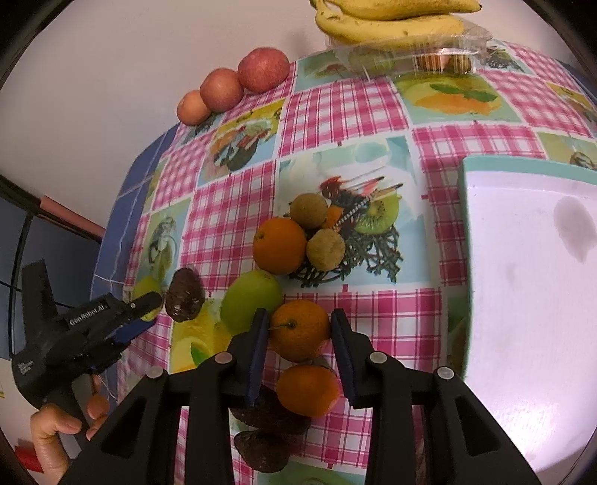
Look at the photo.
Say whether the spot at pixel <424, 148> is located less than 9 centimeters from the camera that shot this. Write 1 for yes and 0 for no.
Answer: 0
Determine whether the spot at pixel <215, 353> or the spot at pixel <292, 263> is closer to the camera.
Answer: spot at pixel <292, 263>
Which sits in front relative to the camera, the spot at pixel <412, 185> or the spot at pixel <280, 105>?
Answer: spot at pixel <412, 185>
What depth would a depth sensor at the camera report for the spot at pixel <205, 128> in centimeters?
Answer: 32.2
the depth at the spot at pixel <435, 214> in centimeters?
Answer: 12.9
